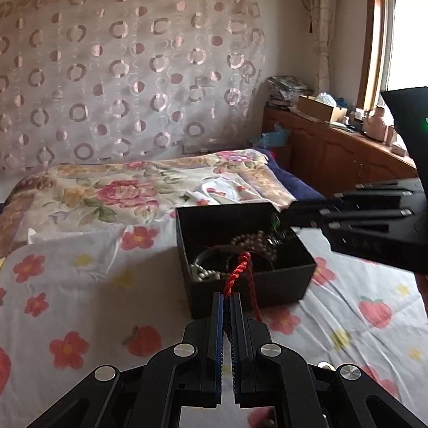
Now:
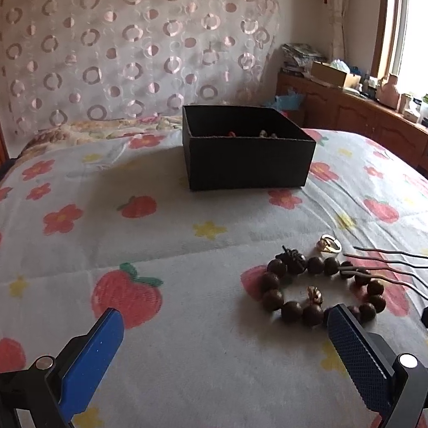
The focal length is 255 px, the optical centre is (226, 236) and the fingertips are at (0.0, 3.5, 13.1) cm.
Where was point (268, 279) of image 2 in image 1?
[267, 426]
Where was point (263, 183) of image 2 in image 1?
[263, 304]
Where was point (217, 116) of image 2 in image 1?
[211, 217]
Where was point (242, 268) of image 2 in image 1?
[248, 412]
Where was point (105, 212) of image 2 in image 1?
[111, 347]
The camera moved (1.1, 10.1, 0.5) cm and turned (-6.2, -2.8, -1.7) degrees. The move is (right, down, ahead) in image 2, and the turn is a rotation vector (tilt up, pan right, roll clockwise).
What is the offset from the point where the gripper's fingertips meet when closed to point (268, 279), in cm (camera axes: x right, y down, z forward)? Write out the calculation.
Same point in image 1: (267, 426)
Lens distortion: too large to triangulate
Depth by eye ≈ 16.4 cm
Right of the camera = (x - centre x) * depth / focal length = (268 - 226) * 16.4 / 255 = 2.7 cm
Down from the camera = (y - centre y) * depth / focal length = (279 - 236) * 16.4 / 255 = 2.8 cm
Offset = (right, down, depth) - fingertips = (2.7, 2.8, 16.4) - (0.0, 3.5, 13.1) = (2.7, -0.7, 3.3) cm
Between the fingers? no
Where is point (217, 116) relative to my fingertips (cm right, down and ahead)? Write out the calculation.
Same point in image 1: (211, 217)
Lens distortion: too large to triangulate
Depth by eye ≈ 31.1 cm
Right of the camera ≈ -1.2 cm
Down from the camera ≈ -15.9 cm
Offset = (right, down, depth) - fingertips = (-1.2, -15.9, 31.1) - (0.0, 3.5, 13.1) = (-1.2, -19.4, 18.0) cm
Between the fingers? no
